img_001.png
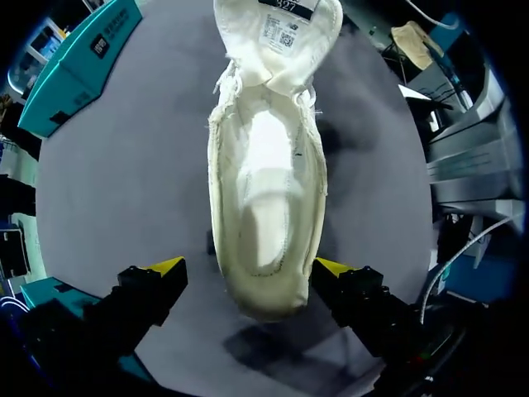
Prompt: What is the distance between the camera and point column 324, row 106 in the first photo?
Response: 8.1 inches.

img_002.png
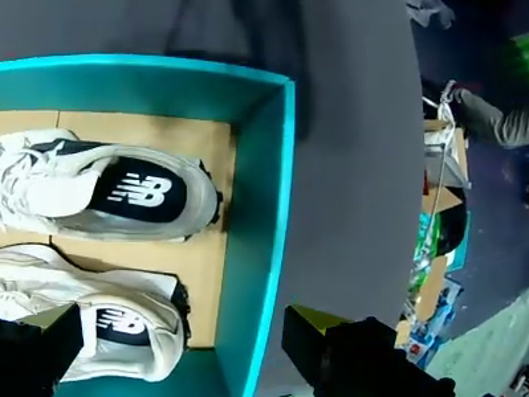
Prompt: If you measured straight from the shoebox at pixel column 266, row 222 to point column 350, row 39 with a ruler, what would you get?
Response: 13.5 inches.

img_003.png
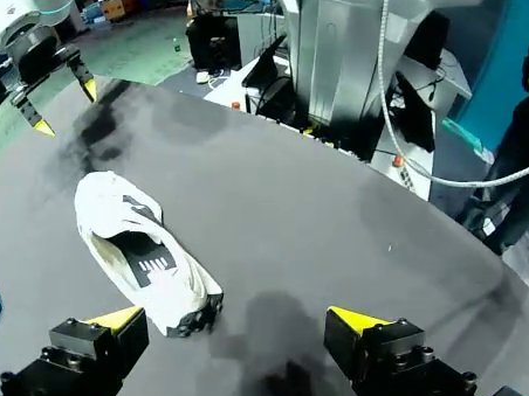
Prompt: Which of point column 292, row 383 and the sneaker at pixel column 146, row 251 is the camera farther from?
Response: The sneaker at pixel column 146, row 251.

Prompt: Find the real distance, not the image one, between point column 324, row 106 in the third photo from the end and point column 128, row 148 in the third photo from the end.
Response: 11.2 inches.

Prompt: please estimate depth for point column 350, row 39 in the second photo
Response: 14.8 inches.

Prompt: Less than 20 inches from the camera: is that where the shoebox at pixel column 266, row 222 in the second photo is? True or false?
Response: True.

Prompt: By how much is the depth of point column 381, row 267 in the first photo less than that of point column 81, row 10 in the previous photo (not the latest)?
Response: 2.0 inches.

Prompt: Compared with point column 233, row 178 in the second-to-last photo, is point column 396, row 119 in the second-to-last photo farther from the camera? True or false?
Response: True.

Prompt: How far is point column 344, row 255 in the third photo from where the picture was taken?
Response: 12.3 inches.

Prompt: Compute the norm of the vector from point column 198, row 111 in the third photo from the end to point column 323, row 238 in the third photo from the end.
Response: 8.8 inches.

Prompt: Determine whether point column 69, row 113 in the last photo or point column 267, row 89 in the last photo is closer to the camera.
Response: Point column 69, row 113 in the last photo.

